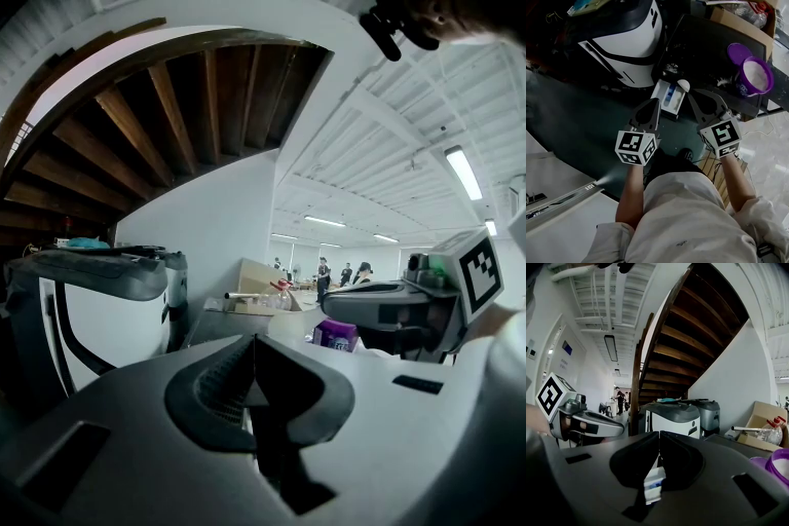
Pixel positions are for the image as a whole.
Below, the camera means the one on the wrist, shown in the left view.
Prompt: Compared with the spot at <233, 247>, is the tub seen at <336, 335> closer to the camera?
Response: Yes

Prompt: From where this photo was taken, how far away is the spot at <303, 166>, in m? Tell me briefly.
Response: From the lens, the spot at <303, 166> is about 2.060m away.

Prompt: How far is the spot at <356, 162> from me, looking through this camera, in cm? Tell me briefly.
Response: The depth of the spot at <356, 162> is 174.0cm.

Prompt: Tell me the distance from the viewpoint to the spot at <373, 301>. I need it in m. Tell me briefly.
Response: The camera is separated from the spot at <373, 301> by 0.127m.

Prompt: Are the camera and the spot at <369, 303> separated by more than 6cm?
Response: Yes

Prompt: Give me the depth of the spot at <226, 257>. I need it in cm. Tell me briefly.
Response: Along the camera's viewing axis, the spot at <226, 257> is 163.4cm out.

